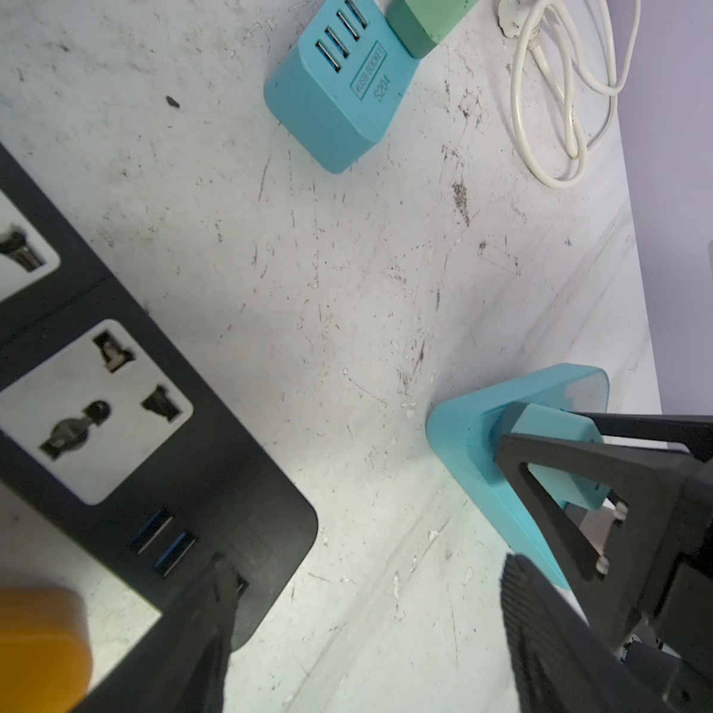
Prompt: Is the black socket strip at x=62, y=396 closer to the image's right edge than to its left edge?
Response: no

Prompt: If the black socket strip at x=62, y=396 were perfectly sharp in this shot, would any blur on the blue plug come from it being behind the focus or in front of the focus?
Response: behind the focus

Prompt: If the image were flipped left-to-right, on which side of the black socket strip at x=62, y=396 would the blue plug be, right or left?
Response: left

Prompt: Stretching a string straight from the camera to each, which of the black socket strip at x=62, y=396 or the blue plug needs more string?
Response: the blue plug

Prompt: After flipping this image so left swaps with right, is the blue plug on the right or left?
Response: left

